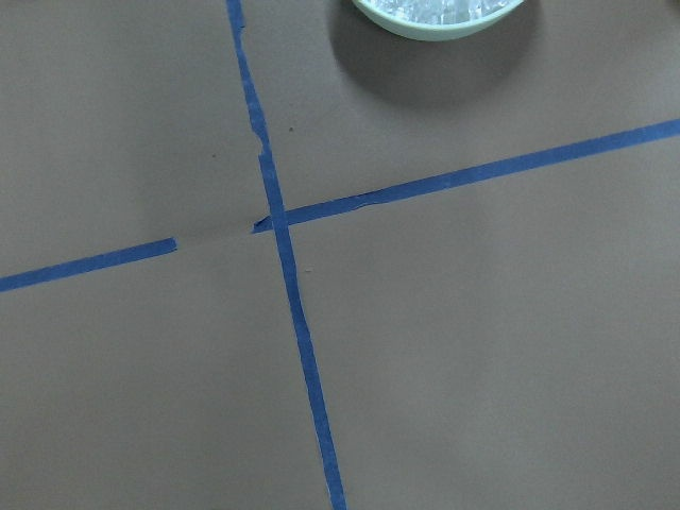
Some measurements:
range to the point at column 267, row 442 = 0.326 m
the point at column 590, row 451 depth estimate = 0.311 m
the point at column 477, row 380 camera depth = 0.317 m
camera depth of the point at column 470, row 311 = 0.318 m
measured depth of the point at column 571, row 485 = 0.312 m
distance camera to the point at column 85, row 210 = 0.337 m
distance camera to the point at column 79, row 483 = 0.334 m
